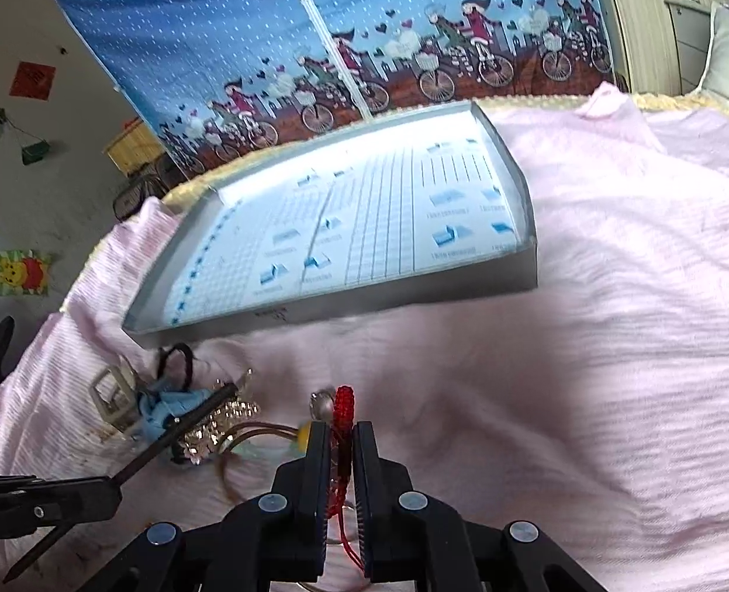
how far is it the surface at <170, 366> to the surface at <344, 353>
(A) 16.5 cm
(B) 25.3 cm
(A) 16.5 cm
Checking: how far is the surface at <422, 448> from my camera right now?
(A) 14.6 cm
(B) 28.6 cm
(A) 14.6 cm
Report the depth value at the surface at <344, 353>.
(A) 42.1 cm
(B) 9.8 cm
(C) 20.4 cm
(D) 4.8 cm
(C) 20.4 cm
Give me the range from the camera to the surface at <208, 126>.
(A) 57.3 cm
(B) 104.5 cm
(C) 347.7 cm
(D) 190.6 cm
(B) 104.5 cm
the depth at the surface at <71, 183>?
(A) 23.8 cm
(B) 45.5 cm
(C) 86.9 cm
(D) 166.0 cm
(D) 166.0 cm
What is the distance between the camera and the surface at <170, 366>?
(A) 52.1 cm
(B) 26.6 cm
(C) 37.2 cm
(B) 26.6 cm
